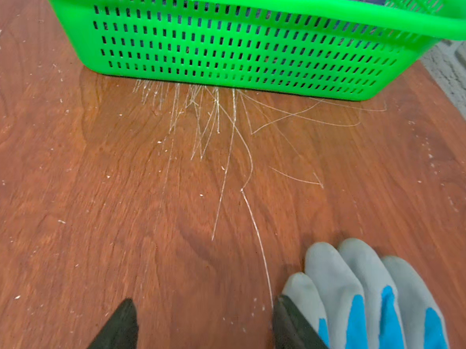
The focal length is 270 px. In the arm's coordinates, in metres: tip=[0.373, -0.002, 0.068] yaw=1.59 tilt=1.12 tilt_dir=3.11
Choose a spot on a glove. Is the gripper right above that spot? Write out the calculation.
Glove: pixel (374, 299)
Spot straight below the gripper: (201, 336)
Error right in the image: about 0.091 m
Error up in the image: about 0.016 m
Image right, in the arm's axes = (cos(yaw), sin(yaw)) = (cos(1.59), sin(1.59)) = (-0.019, 1.000)
Image up, in the arm's axes = (-sin(yaw), cos(yaw)) = (-1.000, -0.019)
Move = error right * image right + error up * image up = 0.091 * (-0.019, 1.000) + 0.016 * (-1.000, -0.019) = (-0.018, 0.091) m
Goal = tip + move = (0.373, -0.002) + (-0.018, 0.091) = (0.355, 0.089) m
Distance to move = sqrt((-0.018)^2 + 0.091^2) = 0.093 m
Lined up (within 0.02 m)? 0.093 >= 0.02, so no
